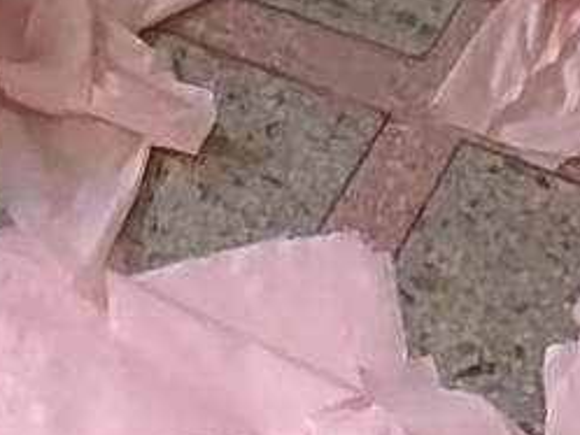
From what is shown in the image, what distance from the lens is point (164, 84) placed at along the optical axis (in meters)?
1.14

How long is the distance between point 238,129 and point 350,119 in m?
0.10

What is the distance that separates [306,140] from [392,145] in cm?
7.3

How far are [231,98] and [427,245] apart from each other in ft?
0.72

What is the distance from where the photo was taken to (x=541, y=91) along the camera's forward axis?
45.83 inches

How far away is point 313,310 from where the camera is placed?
1044mm

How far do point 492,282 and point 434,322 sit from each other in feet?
0.19

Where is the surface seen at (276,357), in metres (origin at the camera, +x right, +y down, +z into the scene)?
(-0.010, 0.105, 1.014)

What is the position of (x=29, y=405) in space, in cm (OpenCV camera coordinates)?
(-19.1, 13.8, 98.9)

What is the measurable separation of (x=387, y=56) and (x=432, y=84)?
5.6 cm

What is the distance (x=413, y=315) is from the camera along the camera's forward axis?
3.416 feet

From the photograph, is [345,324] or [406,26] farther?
[406,26]

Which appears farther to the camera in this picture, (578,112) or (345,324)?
(578,112)

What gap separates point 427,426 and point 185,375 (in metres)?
0.19

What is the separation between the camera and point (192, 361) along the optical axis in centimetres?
101.2

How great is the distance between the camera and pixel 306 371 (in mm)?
1002

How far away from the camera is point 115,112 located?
1126 millimetres

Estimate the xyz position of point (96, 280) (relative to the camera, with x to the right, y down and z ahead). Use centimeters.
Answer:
(-15.1, 4.9, 105.7)

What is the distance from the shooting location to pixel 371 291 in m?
1.05

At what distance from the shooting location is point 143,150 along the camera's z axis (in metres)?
1.12
